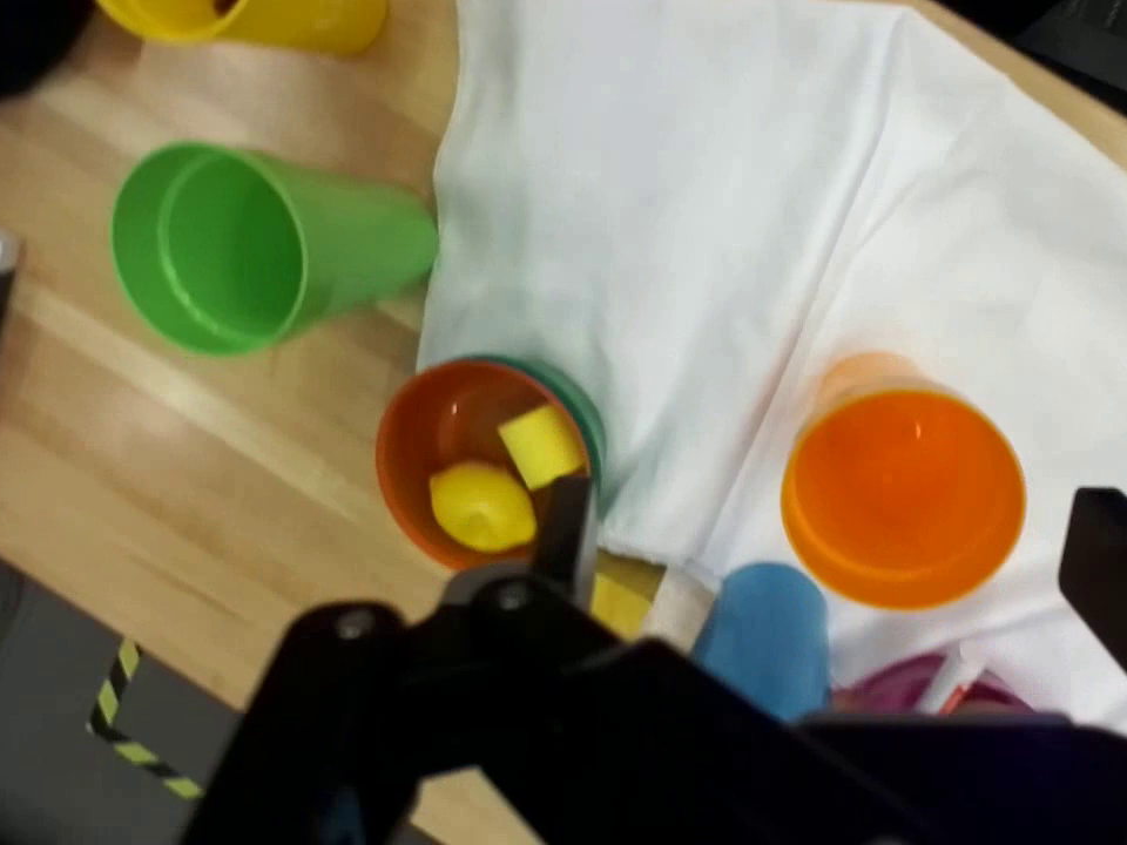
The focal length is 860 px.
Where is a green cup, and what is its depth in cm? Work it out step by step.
Location: (364, 241)
Endpoints: (110, 232), (419, 283)
Size in pixels = sqrt((419 - 110)^2 + (283 - 232)^2) = 313 px
True size: about 14.4 cm
Distance = focal length * true size / size in pixels = 860 * 14.4 / 313 = 39.6 cm
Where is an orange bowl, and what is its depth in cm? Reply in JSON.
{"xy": [413, 445], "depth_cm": 47.5}
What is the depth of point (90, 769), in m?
2.005
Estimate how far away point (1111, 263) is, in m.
0.422
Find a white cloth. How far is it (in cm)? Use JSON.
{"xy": [676, 235], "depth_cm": 44.9}
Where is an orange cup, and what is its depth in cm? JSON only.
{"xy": [902, 500], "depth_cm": 35.4}
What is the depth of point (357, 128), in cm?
48.1
